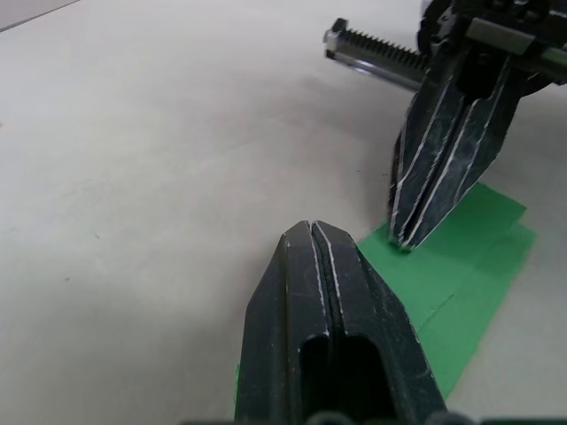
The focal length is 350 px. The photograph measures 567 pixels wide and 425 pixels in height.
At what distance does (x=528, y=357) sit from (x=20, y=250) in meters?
0.143

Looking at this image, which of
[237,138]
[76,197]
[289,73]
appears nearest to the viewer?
[76,197]

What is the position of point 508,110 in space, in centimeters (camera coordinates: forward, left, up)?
(10.4, -6.8, 3.1)

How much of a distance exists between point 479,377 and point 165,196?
0.343 feet

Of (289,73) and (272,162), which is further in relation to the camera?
(289,73)

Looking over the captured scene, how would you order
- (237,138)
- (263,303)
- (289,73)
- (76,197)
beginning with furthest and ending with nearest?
1. (289,73)
2. (237,138)
3. (76,197)
4. (263,303)

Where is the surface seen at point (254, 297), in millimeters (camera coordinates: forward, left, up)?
(72, 6, -18)

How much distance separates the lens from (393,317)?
2.47 inches

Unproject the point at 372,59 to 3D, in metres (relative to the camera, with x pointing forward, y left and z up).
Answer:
(0.145, -0.037, 0.063)

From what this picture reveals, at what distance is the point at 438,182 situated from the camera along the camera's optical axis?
100 mm

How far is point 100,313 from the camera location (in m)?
0.089

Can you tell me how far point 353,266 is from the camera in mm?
69

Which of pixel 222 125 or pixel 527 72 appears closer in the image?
pixel 527 72

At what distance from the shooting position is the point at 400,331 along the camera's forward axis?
0.061 m

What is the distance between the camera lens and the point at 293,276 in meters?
0.067

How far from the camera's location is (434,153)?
0.338 feet

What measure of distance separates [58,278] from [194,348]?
0.144 feet

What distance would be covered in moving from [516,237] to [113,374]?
12.2cm

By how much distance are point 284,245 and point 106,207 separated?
0.215 ft

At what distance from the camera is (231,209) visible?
115 mm

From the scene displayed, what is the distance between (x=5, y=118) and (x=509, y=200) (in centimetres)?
19.2

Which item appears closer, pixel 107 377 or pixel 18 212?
pixel 107 377

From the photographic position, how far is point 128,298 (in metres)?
0.093
